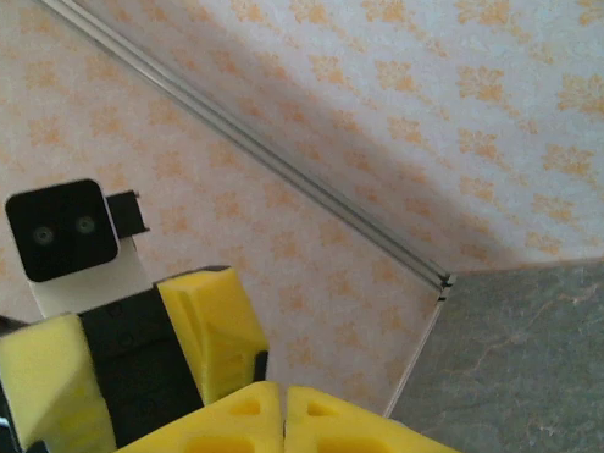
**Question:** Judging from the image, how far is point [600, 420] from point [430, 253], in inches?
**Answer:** 17.4in

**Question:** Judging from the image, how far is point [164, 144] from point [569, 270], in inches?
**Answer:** 25.3in

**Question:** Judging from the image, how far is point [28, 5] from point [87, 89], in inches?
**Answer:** 6.5in

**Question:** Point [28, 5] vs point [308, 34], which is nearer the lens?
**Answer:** point [308, 34]

